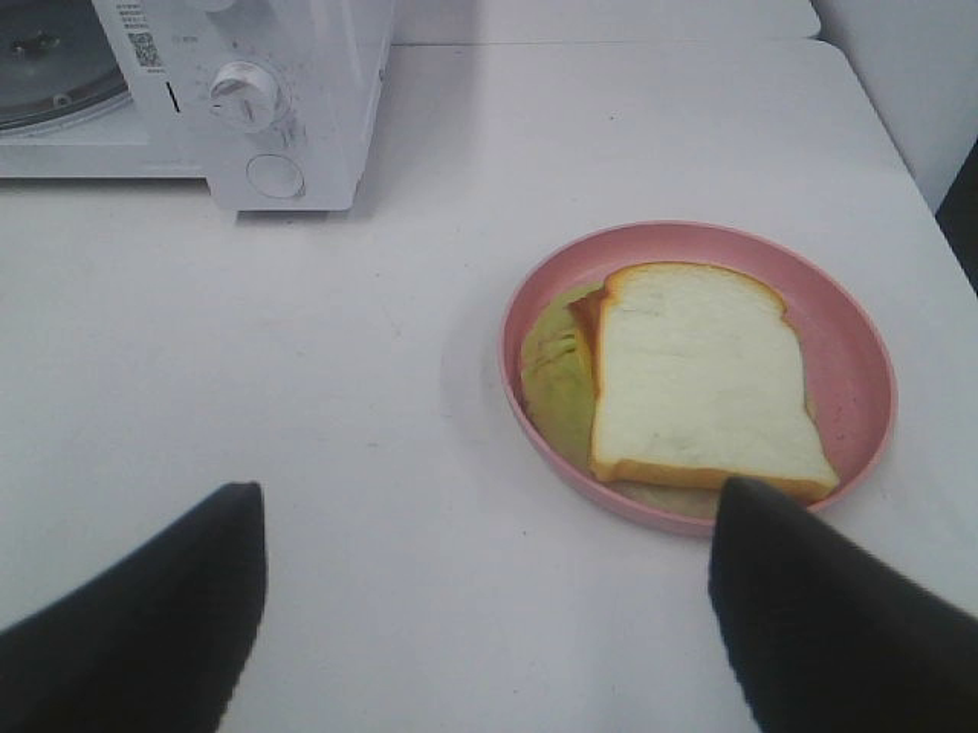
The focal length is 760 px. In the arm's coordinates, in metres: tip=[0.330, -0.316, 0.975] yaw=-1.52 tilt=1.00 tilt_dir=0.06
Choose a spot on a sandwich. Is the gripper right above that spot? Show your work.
Sandwich: at (696, 374)
Where the gripper would land: below the picture
Error right in the picture ~ 0.107 m
Error up in the picture ~ 0.162 m
Picture right, in the arm's axes = (cos(yaw), sin(yaw)) = (cos(-1.52), sin(-1.52)) = (0.051, -0.999)
Picture up, in the arm's axes = (-sin(yaw), cos(yaw)) = (0.999, 0.051)
Move = error right * picture right + error up * picture up = 0.107 * (0.051, -0.999) + 0.162 * (0.999, 0.051) = (0.167, -0.099) m
Goal = tip + move = (0.330, -0.316) + (0.167, -0.099) = (0.497, -0.415) m
Distance to move = sqrt(0.167**2 + (-0.099)**2) = 0.194 m
Lined up (within 0.02 m)? 0.194 >= 0.02, so no
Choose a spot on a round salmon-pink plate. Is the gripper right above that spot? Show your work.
Round salmon-pink plate: at (856, 327)
Where the gripper would land: below the picture
Error right in the picture ~ 0.213 m
Error up in the picture ~ 0.211 m
Picture right, in the arm's axes = (cos(yaw), sin(yaw)) = (cos(-1.52), sin(-1.52)) = (0.051, -0.999)
Picture up, in the arm's axes = (-sin(yaw), cos(yaw)) = (0.999, 0.051)
Move = error right * picture right + error up * picture up = 0.213 * (0.051, -0.999) + 0.211 * (0.999, 0.051) = (0.222, -0.202) m
Goal = tip + move = (0.330, -0.316) + (0.222, -0.202) = (0.552, -0.518) m
Distance to move = sqrt(0.222**2 + (-0.202)**2) = 0.300 m
Lined up (within 0.02 m)? 0.300 >= 0.02, so no
